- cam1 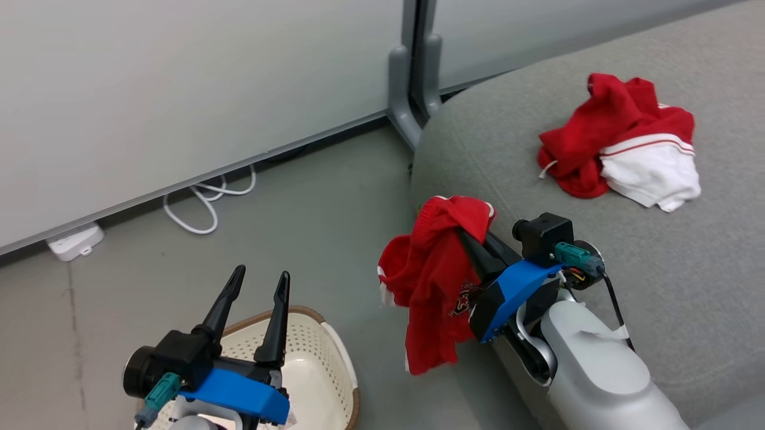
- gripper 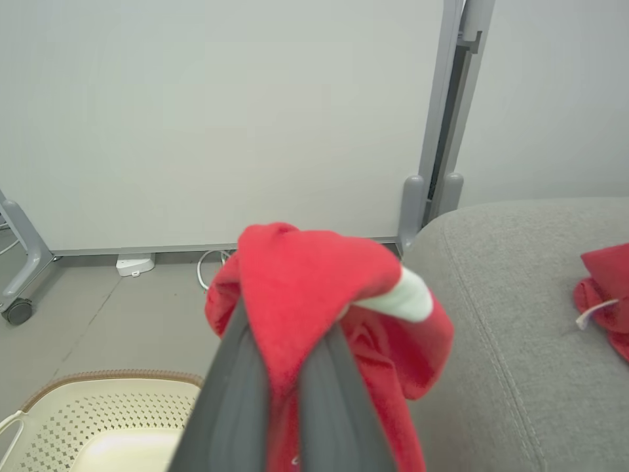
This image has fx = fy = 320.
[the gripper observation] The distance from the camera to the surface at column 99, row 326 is 27 inches.
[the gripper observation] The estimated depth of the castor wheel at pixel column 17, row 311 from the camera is 27 inches.
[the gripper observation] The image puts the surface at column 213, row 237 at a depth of 31 inches.
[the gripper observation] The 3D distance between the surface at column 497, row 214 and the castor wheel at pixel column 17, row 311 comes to 39 inches.
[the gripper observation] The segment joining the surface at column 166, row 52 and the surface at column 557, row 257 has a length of 25 inches.
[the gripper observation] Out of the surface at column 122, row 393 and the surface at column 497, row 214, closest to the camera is the surface at column 497, row 214.
